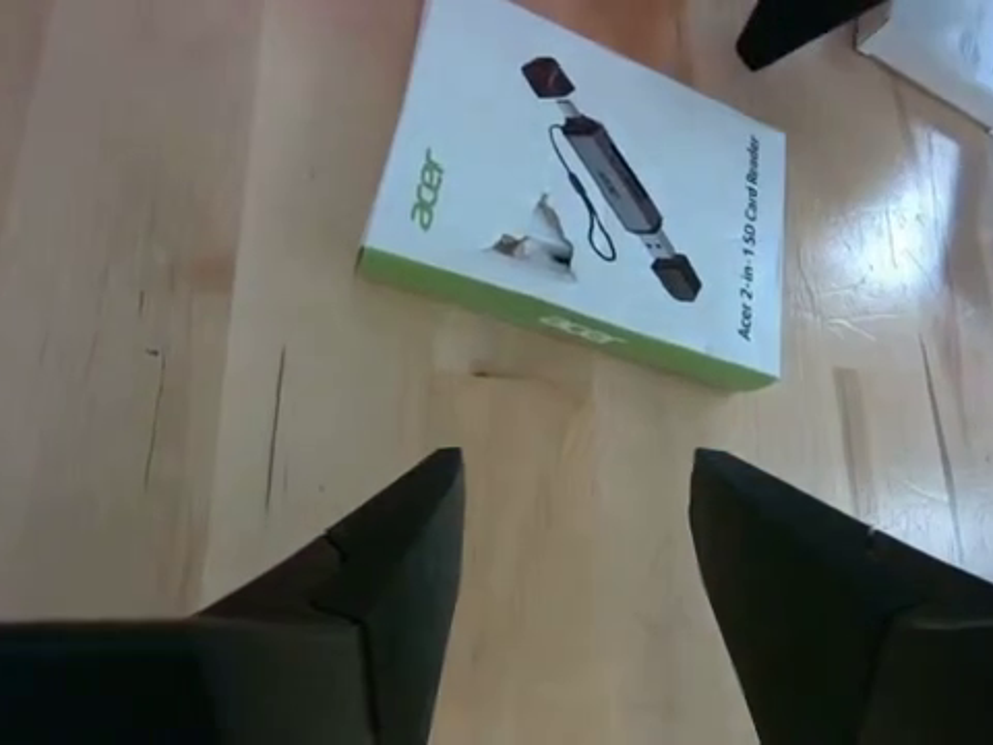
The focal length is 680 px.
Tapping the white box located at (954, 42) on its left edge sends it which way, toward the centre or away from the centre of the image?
Away from the centre.

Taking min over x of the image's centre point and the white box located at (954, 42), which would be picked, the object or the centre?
The centre.

